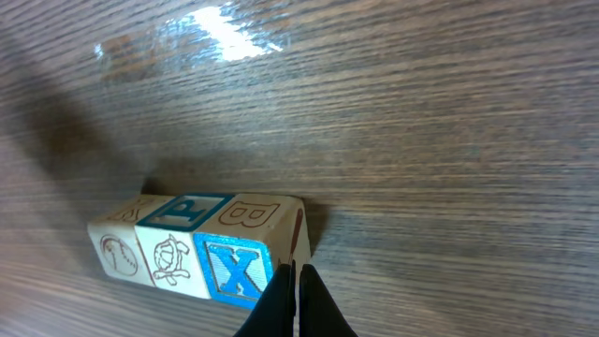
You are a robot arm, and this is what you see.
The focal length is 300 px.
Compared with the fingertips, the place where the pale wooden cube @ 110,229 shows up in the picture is higher.
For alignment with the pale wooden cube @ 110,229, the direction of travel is left.
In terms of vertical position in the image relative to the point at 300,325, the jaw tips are further up.
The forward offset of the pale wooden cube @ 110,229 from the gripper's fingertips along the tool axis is 0.026 meters.
